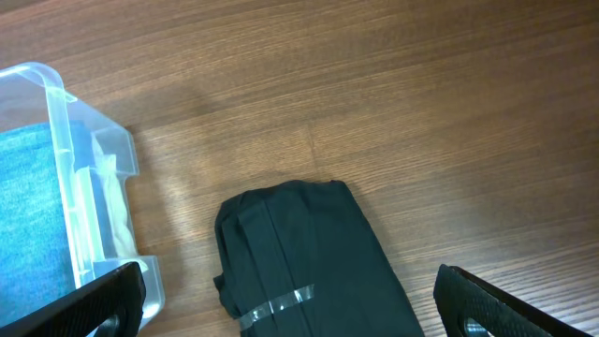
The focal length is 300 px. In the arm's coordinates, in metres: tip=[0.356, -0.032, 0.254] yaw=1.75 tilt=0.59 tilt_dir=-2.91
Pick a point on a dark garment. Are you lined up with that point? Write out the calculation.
Dark garment: at (296, 239)
Spot straight below the gripper: (305, 235)
Gap right in the picture ≈ -0.010 m
Gap up in the picture ≈ -0.003 m
Picture right, in the arm's axes = (cos(yaw), sin(yaw)) = (cos(1.75), sin(1.75)) = (-0.178, 0.984)
Picture up, in the arm's axes = (-sin(yaw), cos(yaw)) = (-0.984, -0.178)
Move = gap right × picture right + gap up × picture up = -0.010 × (-0.178, 0.984) + (-0.003) × (-0.984, -0.178) = (0.005, -0.009) m
Target = tip + move = (0.356, -0.032) + (0.005, -0.009) = (0.361, -0.041) m
Distance to move = √(0.005² + (-0.009)²) = 0.010 m
Lined up (within 0.02 m)? 0.010 < 0.02, so yes
